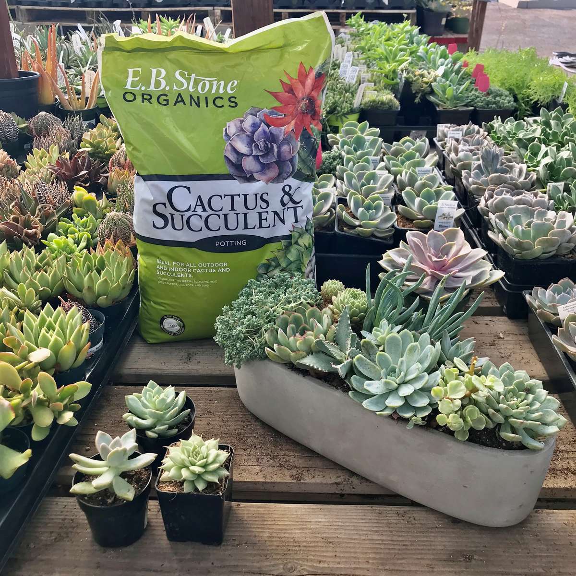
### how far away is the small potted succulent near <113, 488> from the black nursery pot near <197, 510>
The Euclidean distance from the black nursery pot near <197, 510> to the small potted succulent near <113, 488> measures 0.096 m.

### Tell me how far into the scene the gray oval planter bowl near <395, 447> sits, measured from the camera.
Relative to the camera, the gray oval planter bowl near <395, 447> sits at a depth of 0.967 m.

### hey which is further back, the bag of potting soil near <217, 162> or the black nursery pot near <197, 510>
Of the bag of potting soil near <217, 162> and the black nursery pot near <197, 510>, the more distant from the viewpoint is the bag of potting soil.

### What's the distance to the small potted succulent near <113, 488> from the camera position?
The depth at the small potted succulent near <113, 488> is 0.908 m.

